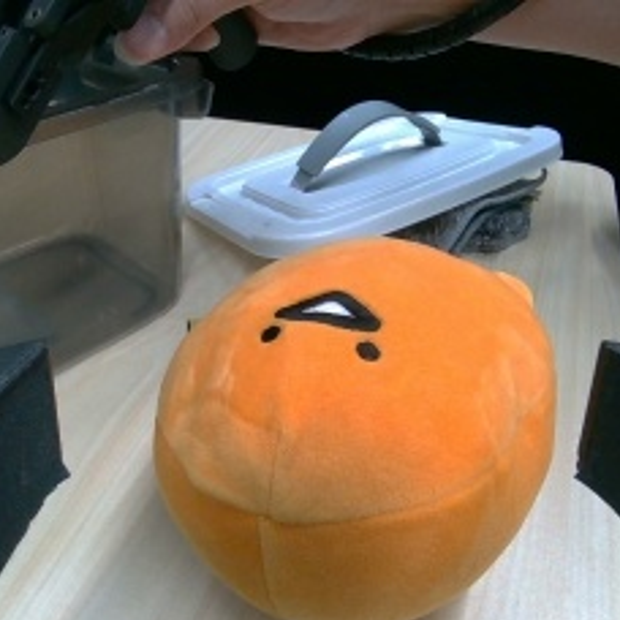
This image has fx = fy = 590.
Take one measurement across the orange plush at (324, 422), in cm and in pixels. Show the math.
Physical size: about 10.9 cm
Opposite edges: (167, 367), (534, 497)
Size in pixels = sqrt((534 - 167)^2 + (497 - 367)^2) = 389 px
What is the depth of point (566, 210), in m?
0.418
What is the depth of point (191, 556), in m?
0.219
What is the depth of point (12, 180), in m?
0.237
